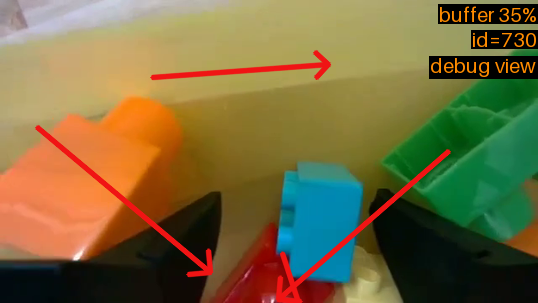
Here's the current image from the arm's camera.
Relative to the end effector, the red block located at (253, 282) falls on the left.
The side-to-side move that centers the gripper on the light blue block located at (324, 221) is 0.6 centimetres right.
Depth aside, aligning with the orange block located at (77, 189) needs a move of 6.4 centimetres left and 2.0 centimetres up.
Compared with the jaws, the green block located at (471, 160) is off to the right.
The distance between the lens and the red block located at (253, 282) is 9.7 centimetres.
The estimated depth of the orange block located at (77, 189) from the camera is 7.5 centimetres.
